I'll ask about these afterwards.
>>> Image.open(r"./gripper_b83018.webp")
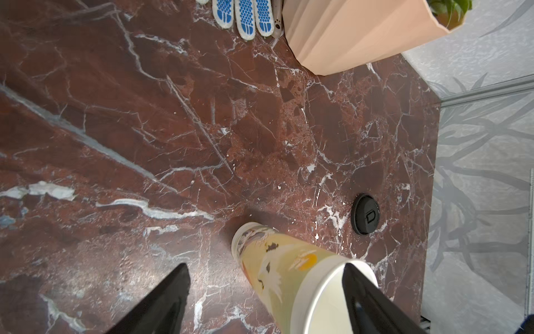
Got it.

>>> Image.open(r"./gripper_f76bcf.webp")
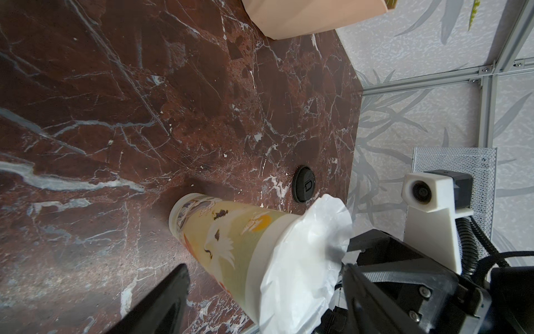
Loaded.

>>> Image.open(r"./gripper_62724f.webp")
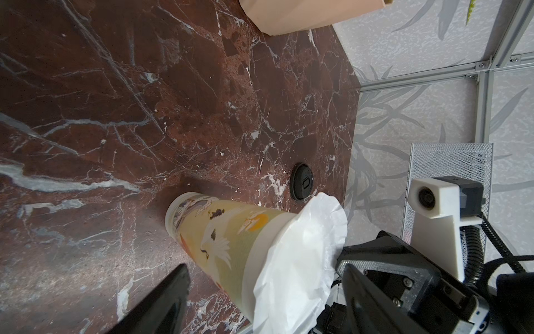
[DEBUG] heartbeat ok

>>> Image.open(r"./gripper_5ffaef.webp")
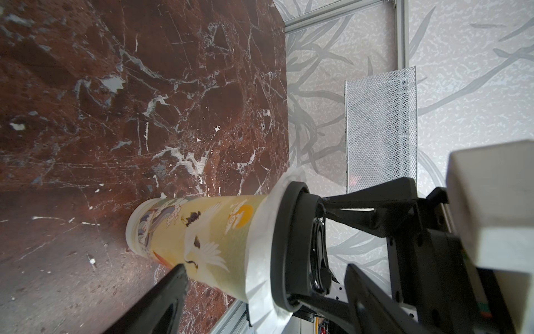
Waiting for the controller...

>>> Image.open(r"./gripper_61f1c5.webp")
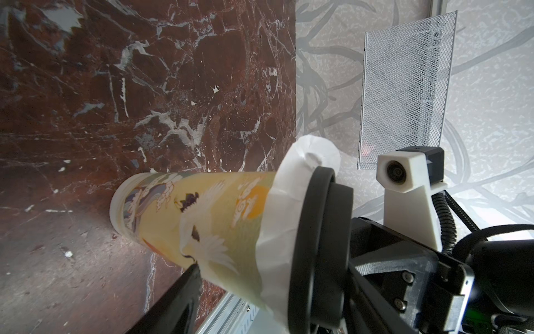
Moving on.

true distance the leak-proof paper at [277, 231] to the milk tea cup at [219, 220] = 3.5 centimetres
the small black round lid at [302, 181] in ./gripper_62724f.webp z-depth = 43.8 centimetres
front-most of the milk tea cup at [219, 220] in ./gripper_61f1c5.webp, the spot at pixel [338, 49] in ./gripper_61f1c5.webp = The milk tea cup at [219, 220] in ./gripper_61f1c5.webp
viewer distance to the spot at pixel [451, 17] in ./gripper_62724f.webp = 50.0 centimetres
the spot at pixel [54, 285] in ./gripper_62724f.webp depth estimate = 16.2 centimetres
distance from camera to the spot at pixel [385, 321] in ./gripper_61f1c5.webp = 6.0 centimetres
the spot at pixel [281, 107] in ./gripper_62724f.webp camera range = 38.9 centimetres
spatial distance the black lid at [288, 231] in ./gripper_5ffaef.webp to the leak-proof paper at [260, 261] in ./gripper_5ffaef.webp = 2.3 centimetres
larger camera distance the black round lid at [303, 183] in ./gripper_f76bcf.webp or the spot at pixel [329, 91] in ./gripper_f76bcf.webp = The spot at pixel [329, 91] in ./gripper_f76bcf.webp
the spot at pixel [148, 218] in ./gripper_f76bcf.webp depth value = 21.4 centimetres
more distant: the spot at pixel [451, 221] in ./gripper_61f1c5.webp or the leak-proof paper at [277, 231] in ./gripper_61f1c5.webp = The spot at pixel [451, 221] in ./gripper_61f1c5.webp
